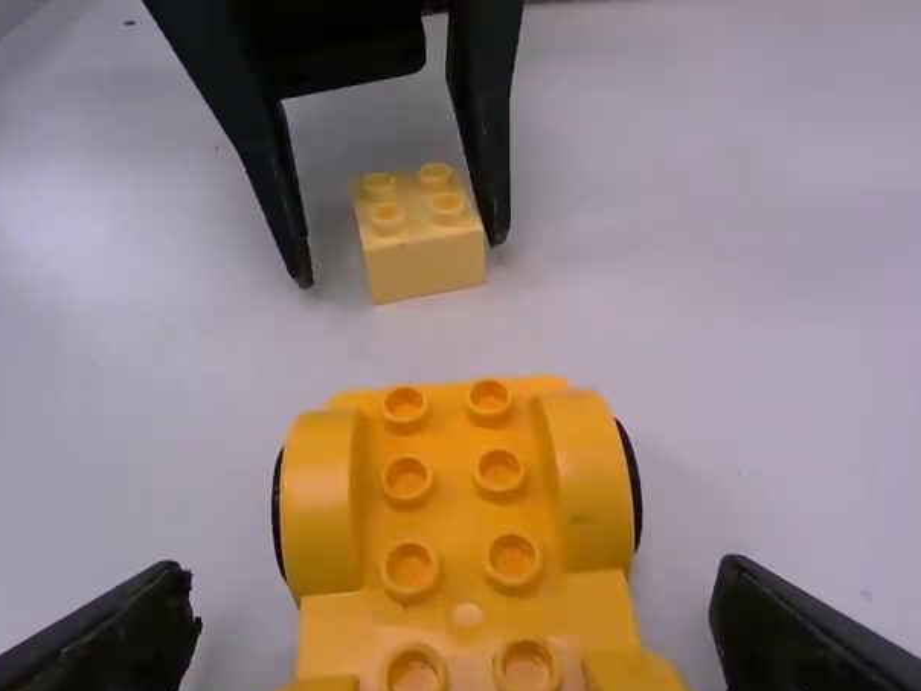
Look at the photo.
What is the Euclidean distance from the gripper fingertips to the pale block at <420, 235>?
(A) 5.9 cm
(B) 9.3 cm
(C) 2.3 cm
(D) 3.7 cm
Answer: B
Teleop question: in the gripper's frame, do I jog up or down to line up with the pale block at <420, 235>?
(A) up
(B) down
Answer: A
